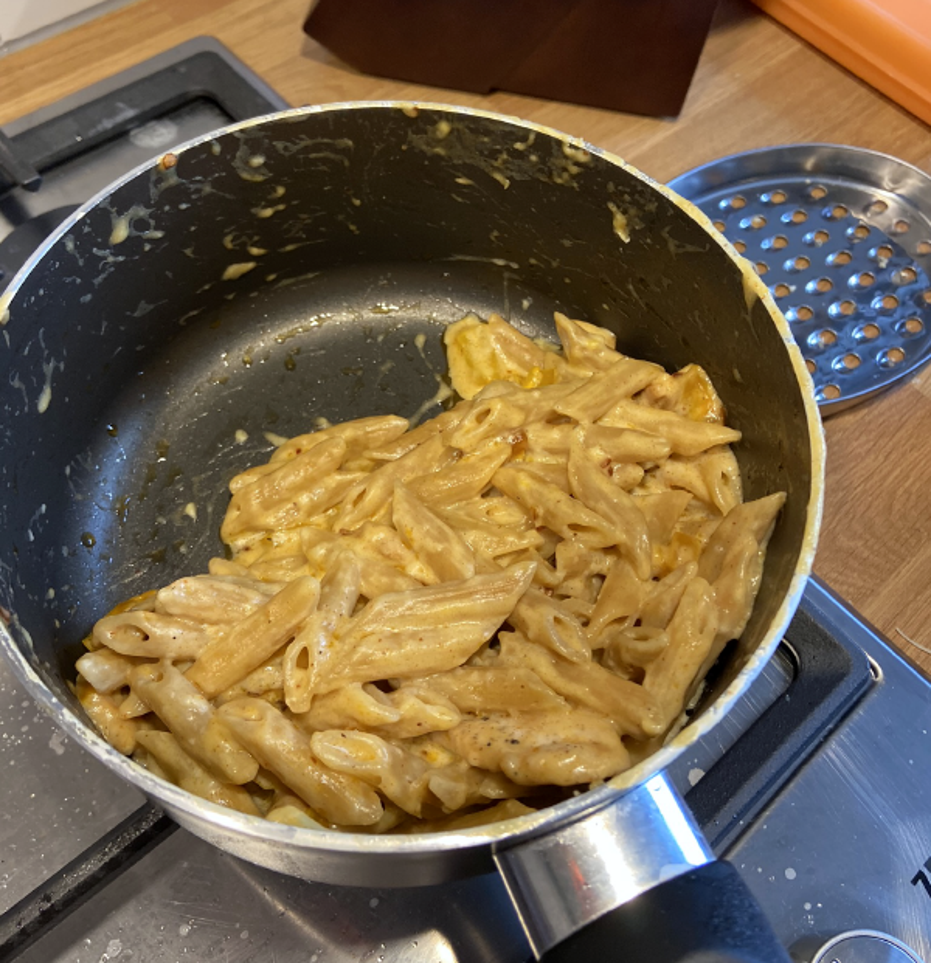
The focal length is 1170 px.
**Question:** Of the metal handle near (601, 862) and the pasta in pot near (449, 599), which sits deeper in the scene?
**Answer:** Looks like the pasta in pot.

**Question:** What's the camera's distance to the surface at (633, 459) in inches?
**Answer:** Looks like 13.4 in.

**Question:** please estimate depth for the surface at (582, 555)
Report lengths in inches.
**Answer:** Looks like 12.8 in.

